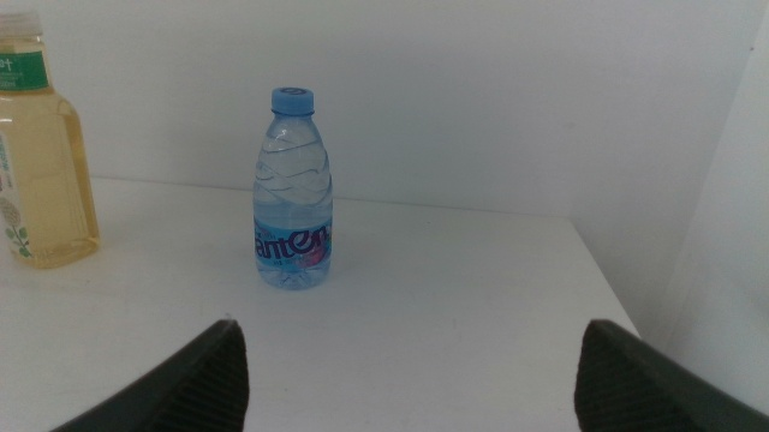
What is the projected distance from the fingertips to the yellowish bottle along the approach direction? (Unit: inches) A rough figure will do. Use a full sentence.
The axial distance from the jaws to the yellowish bottle is 12 in.
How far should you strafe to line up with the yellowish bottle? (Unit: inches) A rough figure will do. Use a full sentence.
I need to move sideways to line up with the yellowish bottle, and the move is 11 in left.
